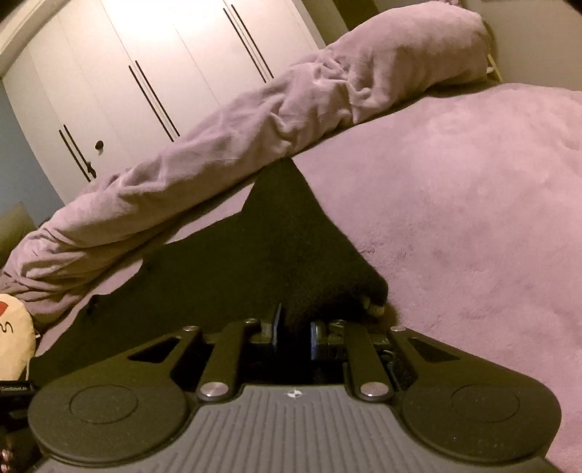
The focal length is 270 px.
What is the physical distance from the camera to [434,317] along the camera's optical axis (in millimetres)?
124

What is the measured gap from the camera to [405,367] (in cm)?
6.7

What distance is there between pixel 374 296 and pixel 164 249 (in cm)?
32.1

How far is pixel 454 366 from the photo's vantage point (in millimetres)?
58

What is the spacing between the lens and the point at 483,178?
17.7 centimetres

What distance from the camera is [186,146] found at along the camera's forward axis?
413 mm

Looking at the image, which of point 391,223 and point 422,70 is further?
point 422,70

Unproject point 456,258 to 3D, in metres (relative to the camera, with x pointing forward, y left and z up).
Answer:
(0.143, -0.098, -0.008)

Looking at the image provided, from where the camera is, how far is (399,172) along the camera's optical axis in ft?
0.797

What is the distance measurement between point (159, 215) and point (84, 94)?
6.770 ft

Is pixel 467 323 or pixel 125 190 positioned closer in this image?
pixel 467 323

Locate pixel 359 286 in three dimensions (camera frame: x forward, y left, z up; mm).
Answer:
(118, -29, -19)

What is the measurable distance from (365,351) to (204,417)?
49 mm

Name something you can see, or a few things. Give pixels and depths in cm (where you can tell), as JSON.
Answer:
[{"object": "small pale tag", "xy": [374, 309], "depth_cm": 12.1}, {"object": "sweater", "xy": [283, 233]}]

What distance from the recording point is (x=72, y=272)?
1.559 ft

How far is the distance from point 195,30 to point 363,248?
2160 mm

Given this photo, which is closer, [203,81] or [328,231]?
[328,231]

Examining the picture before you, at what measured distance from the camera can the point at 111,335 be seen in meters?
0.237
